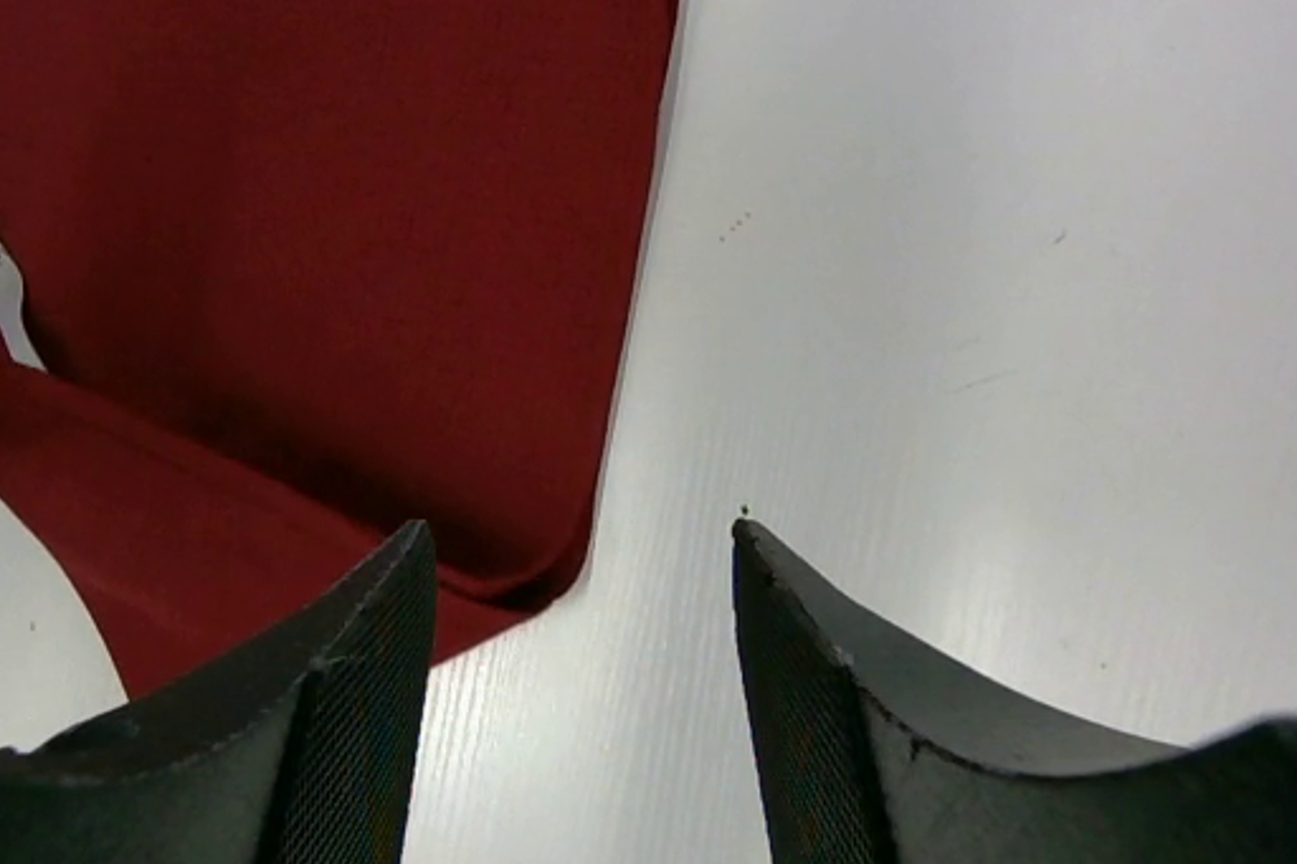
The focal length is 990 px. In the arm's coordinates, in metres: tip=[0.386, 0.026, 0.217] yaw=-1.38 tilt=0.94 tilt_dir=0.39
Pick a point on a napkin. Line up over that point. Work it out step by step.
Napkin: at (312, 181)
Spot straight below the gripper: (738, 486)
Gap right in the picture ≈ -0.164 m
Gap up in the picture ≈ 0.120 m
Picture right, in the arm's axes = (cos(yaw), sin(yaw)) = (cos(-1.38), sin(-1.38)) = (0.190, -0.982)
Picture up, in the arm's axes = (-sin(yaw), cos(yaw)) = (0.982, 0.190)
Move = gap right * picture right + gap up * picture up = -0.164 * (0.190, -0.982) + 0.120 * (0.982, 0.190) = (0.087, 0.184) m
New position = tip + move = (0.386, 0.026) + (0.087, 0.184) = (0.473, 0.210) m
Distance to move = sqrt(0.087^2 + 0.184^2) = 0.204 m
Lined up already (within 0.02 m)? 0.204 >= 0.02, so no
